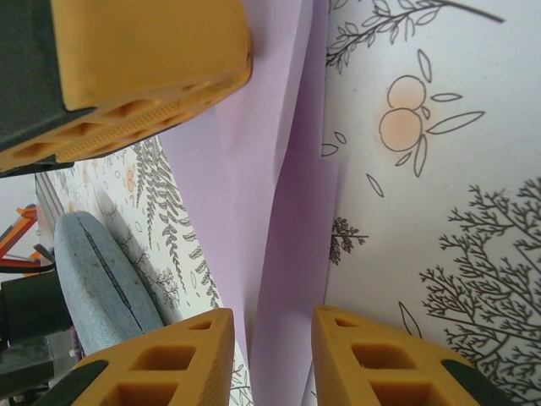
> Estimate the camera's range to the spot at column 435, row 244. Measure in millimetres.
It's roughly 71mm from the lens.
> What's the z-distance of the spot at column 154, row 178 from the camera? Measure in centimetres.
18.0cm from the camera.
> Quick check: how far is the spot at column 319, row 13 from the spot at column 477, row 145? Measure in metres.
0.051m
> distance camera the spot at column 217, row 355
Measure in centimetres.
Roughly 6.9cm from the viewpoint.
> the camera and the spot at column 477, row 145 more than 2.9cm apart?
Yes.
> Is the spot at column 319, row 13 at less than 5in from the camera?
Yes.
